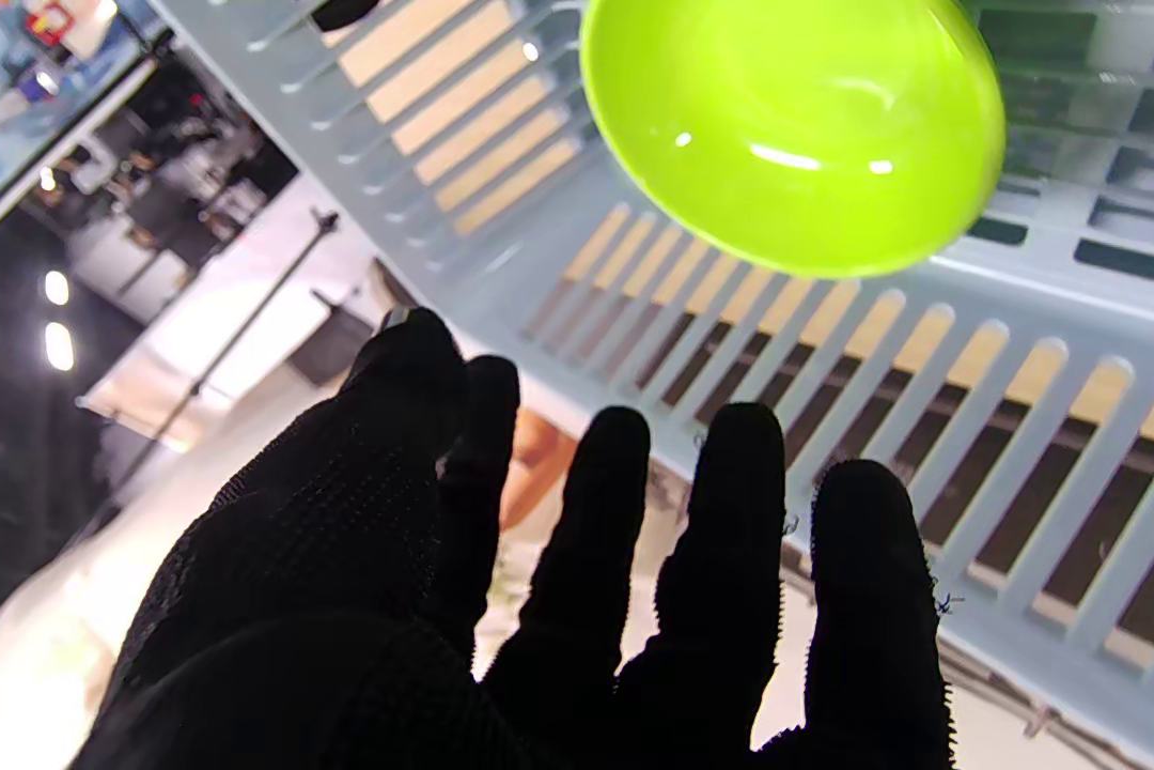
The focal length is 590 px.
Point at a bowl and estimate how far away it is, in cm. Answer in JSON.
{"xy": [794, 128], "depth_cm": 24.3}
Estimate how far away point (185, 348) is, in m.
2.55
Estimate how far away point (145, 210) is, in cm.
291.7
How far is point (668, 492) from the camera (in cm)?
53.7
